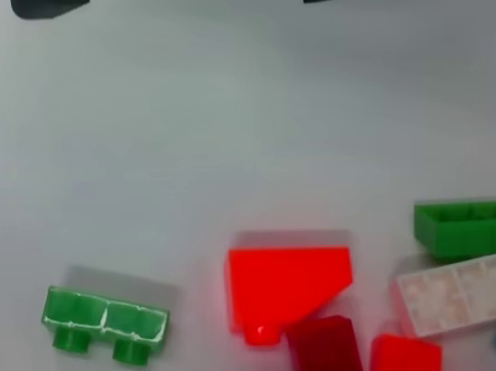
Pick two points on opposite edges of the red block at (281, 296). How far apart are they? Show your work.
Actual size ~ 2.8 cm
Endpoints: (228, 297), (334, 296)
Size in pixels = sqrt((334 - 228)**2 + (297 - 296)**2) = 106 px
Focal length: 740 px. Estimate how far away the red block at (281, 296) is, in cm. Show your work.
Depth = focal length * actual size / size in pixels = 740 * 2.8 / 106 = 19.5 cm
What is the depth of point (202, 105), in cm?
22.8
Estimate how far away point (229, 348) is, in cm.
19.9
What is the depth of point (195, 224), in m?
0.213
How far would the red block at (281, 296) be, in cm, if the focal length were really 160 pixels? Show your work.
Depth = focal length * actual size / size in pixels = 160 * 2.8 / 106 = 4.2 cm
